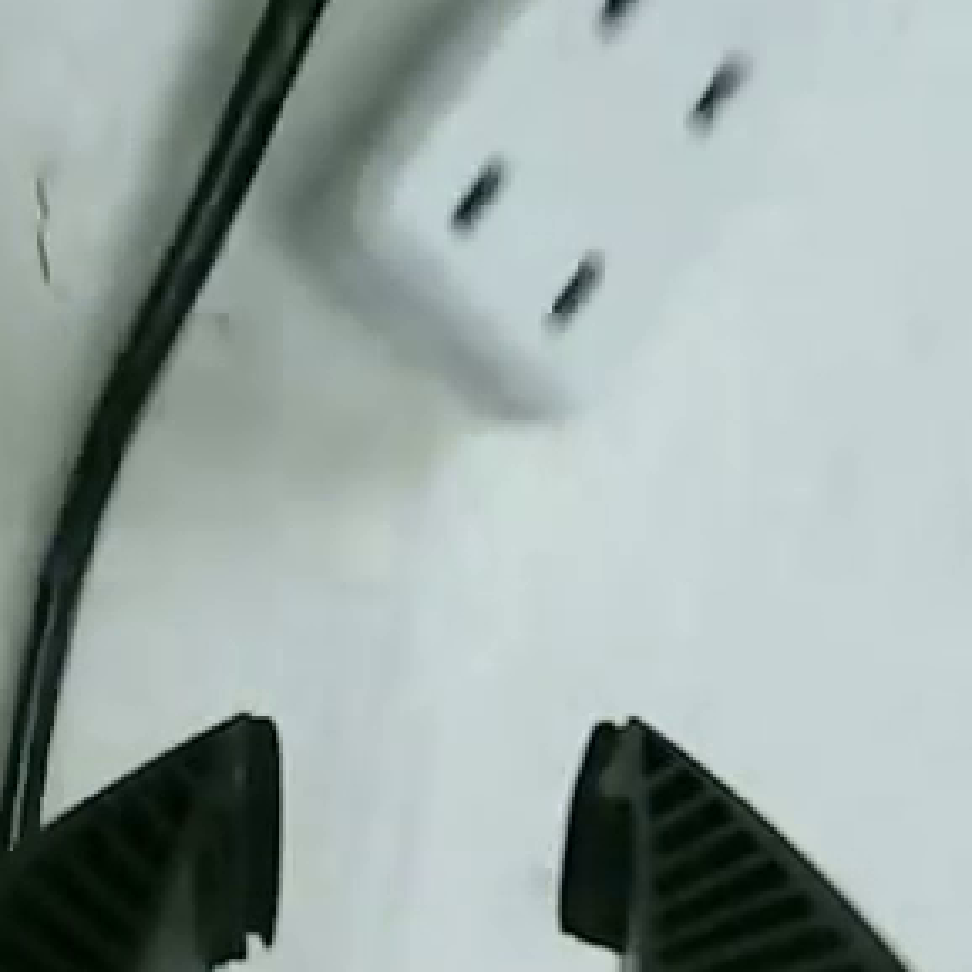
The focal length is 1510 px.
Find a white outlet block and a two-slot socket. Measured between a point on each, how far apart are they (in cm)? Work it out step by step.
White outlet block: pixel (533, 203), depth: about 12.9 cm
Two-slot socket: pixel (617, 11), depth: about 13.0 cm
Gap in the image plane: about 1.8 cm
Depth gap = 13.0 - 12.9 = 0.1 cm
Distance = sqrt(gap in the image plane^2 + depth gap^2) = sqrt(1.8^2 + 0.1^2) = 1.8 cm
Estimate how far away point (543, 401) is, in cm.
13.4
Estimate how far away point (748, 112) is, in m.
0.13
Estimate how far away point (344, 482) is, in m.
0.16
